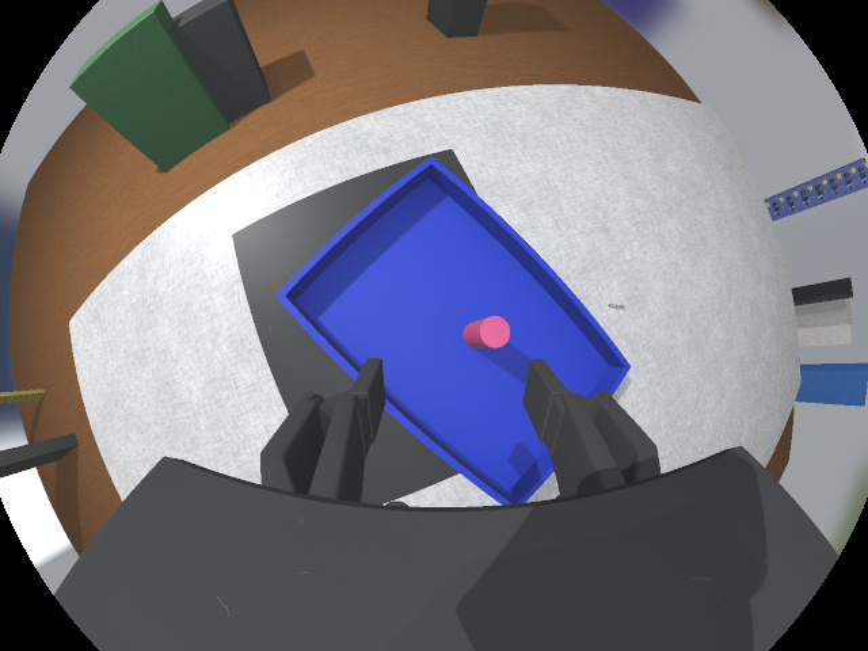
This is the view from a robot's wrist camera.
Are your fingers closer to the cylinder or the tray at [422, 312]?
cylinder

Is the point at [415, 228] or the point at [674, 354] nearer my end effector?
point at [415, 228]

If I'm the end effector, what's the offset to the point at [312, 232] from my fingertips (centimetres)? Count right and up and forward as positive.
(-13.7, 7.5, 16.5)

